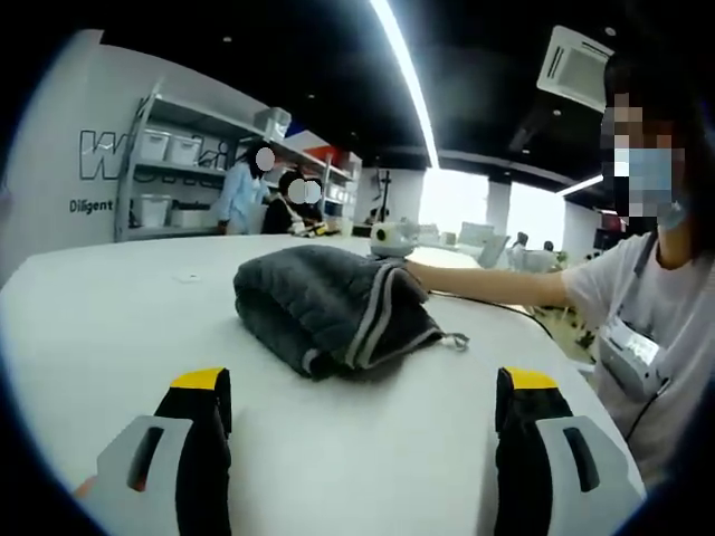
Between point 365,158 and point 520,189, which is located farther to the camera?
point 365,158

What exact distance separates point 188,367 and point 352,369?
136 millimetres

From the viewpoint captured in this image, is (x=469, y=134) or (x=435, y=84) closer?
(x=435, y=84)

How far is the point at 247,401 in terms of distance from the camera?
124 millimetres

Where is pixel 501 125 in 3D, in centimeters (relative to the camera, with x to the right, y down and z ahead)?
(234.8, -241.7, 296.0)

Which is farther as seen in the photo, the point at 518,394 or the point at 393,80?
the point at 393,80

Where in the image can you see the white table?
(124, 324)

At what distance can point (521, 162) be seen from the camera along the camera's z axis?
13.451 feet

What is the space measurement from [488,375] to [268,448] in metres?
0.194

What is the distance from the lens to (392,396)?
15.6 centimetres

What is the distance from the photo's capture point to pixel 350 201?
5210mm

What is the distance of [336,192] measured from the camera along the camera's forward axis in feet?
14.203

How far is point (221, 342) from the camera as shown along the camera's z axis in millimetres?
183

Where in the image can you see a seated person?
[648, 303]

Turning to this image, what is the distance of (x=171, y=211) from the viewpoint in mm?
1931

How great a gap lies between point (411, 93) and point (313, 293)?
3.043 m

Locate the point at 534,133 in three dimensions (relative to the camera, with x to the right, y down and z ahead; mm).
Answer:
(2912, -2283, 2714)

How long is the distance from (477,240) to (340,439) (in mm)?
5930

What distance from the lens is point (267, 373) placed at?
15.9cm
